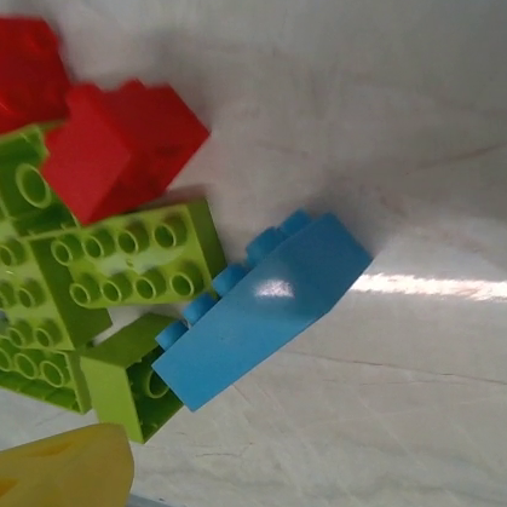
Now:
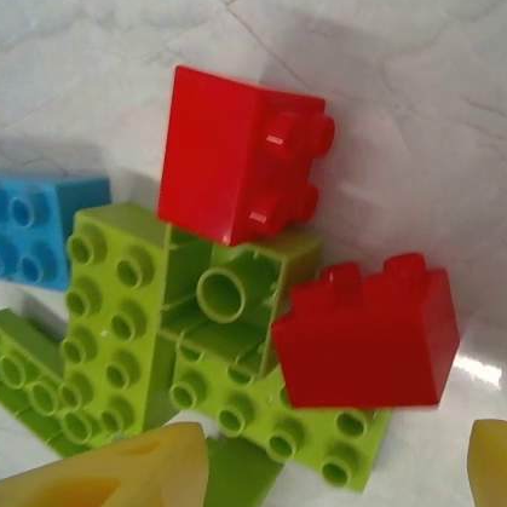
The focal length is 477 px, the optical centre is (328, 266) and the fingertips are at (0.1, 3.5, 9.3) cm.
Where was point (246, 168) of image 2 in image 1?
out of view
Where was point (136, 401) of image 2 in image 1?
[52, 314]
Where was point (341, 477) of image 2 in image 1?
[186, 286]
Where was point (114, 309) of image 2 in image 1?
out of view
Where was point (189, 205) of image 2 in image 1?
out of view
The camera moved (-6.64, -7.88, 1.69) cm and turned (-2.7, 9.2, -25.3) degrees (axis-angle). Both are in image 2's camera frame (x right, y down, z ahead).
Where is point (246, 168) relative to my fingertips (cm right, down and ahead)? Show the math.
Same point in image 1: out of view, so can't triangulate
Estimated depth ≈ 9.0 cm
Right of the camera = (x - centre x) · depth / focal length = (246 - 328) · 9.0 / 477 = -1.5 cm
Down from the camera = (y - centre y) · depth / focal length = (168 - 266) · 9.0 / 477 = -1.8 cm
Offset = (right, down, depth) - fingertips = (-1.5, -1.8, 9.0) - (0.1, 3.5, 9.3) = (-1.6, -5.3, -0.3) cm
Would closing now pinch that exact spot? no
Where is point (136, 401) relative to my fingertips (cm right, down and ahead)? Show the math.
Same point in image 1: (52, 314)
Lens distortion: small
Without the rotation = (52, 314) rotated by (2.7, -9.2, 25.3) degrees = (-48, 141)
Parallax in y = 141 - 401 = -260 px
Pixels from centre = 141 - 266 = -125 px
Depth = (focal length · move down - pixels from centre · move ahead) / parallax = (477 · (-7.88) - (-125) · 1.69) / (-260) = (-3758.76 - (-211.25)) / (-260) = -3547.51 / (-260) = 13.6 cm
Right of the camera = (x - centre x) · depth / focal length = (136 - 328) · 13.6 / 477 = -5.5 cm
Down from the camera = (y - centre y) · depth / focal length = (401 - 266) · 13.6 / 477 = 3.8 cm
Offset = (right, down, depth) - fingertips = (-5.5, 3.8, 13.6) - (0.1, 3.5, 9.3) = (-5.6, 0.3, 4.3) cm
Would closing now pinch that exact spot? no
